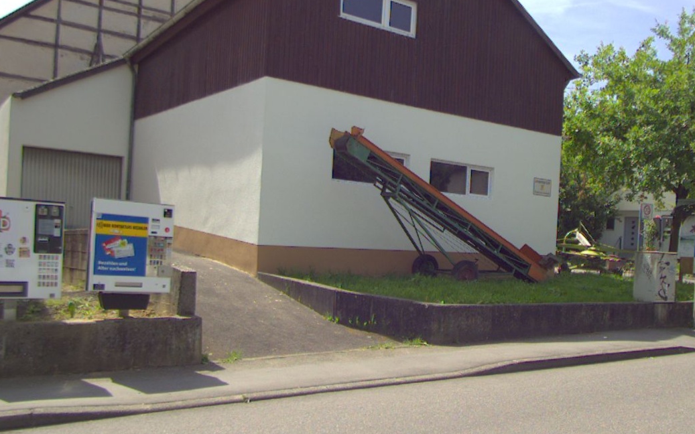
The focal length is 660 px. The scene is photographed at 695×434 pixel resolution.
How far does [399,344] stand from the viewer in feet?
31.3

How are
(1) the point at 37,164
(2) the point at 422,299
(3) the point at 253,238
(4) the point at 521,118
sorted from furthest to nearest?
(1) the point at 37,164 > (4) the point at 521,118 > (3) the point at 253,238 > (2) the point at 422,299

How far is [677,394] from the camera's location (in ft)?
23.3

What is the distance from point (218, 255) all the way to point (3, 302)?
22.2 feet

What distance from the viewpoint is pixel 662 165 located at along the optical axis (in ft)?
52.6

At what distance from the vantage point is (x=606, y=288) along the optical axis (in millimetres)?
13091

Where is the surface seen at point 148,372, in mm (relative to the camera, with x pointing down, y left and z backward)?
(1704, 2256, -7510)

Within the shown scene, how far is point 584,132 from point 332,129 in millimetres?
9123

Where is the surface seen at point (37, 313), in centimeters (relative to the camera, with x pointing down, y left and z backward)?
(112, 370, -803)

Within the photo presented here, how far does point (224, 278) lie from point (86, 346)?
15.8ft

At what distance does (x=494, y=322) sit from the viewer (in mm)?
10890

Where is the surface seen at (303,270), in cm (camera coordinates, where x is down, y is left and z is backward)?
(103, 87, -1316)

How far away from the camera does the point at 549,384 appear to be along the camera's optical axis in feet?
25.0

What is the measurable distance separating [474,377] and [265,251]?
19.9 feet

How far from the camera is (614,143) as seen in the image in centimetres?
1705

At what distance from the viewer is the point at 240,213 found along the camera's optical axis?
13347 mm

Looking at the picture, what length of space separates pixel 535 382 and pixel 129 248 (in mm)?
5085

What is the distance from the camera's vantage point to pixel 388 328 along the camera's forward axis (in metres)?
10.5

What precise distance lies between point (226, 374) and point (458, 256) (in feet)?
21.9

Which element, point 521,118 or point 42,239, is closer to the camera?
point 42,239

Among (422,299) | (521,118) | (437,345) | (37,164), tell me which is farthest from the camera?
(37,164)

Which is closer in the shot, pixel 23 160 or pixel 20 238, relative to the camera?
pixel 20 238

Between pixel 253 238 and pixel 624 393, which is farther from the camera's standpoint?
pixel 253 238
